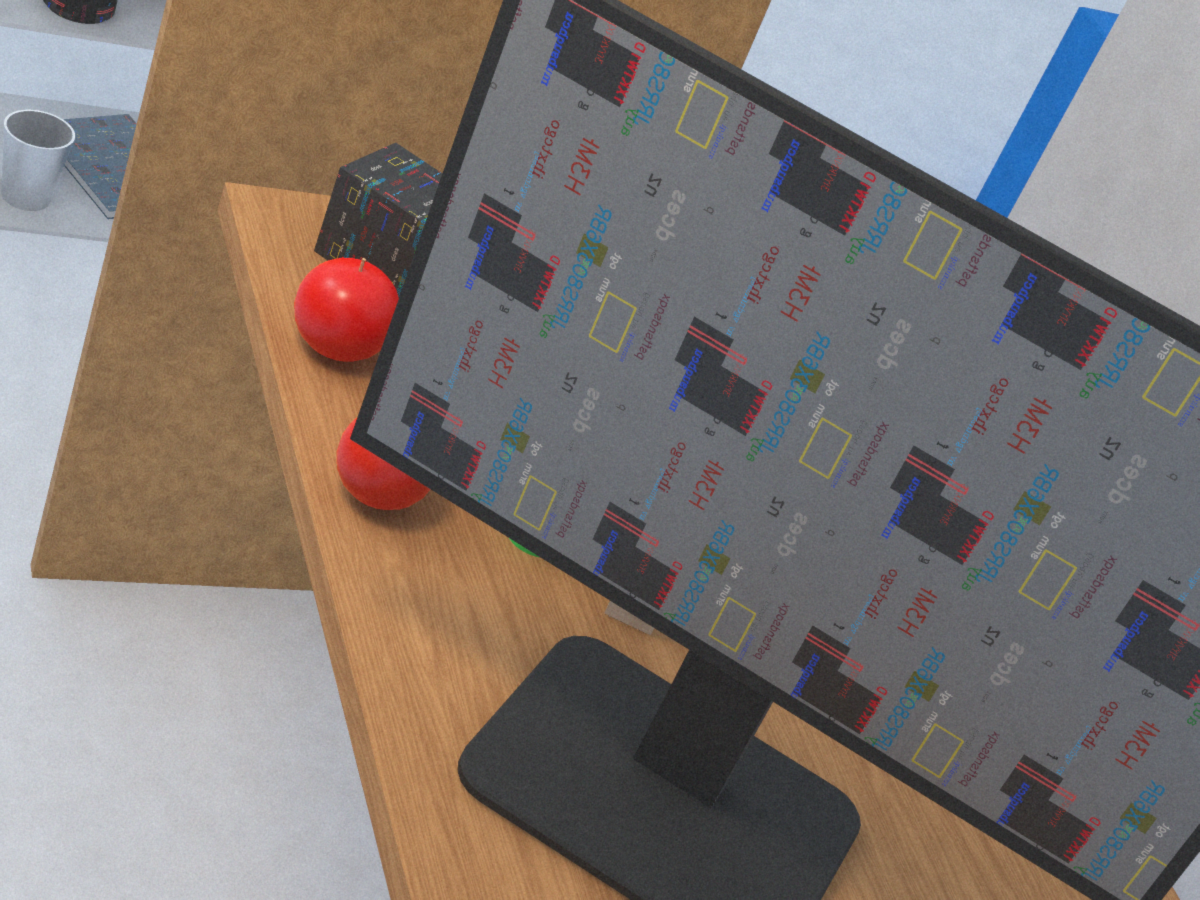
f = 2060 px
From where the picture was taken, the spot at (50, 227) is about 2.62 metres away.
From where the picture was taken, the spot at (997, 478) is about 1.03 metres away.
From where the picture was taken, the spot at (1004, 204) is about 3.49 metres away.
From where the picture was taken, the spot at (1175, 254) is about 1.65 metres away.
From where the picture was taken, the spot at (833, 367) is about 1.05 metres away.
